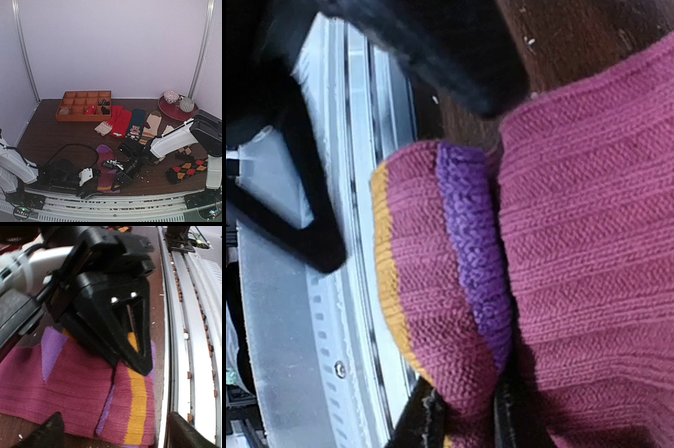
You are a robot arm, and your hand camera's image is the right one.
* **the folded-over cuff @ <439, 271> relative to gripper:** Left 0.007 metres, then up 0.037 metres, then forward 0.002 metres.
